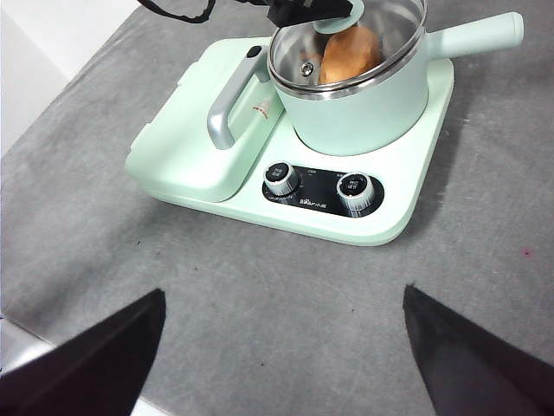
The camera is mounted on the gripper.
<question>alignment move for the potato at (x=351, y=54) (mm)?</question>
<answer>64 mm right and 73 mm up.</answer>
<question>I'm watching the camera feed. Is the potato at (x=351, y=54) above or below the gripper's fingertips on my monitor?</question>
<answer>In the photo, the potato at (x=351, y=54) is above the gripper's fingertips.</answer>
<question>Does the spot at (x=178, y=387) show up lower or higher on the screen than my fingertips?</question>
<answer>The spot at (x=178, y=387) is lower in the image.</answer>
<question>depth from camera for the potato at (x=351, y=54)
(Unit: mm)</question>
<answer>About 373 mm from the camera.</answer>
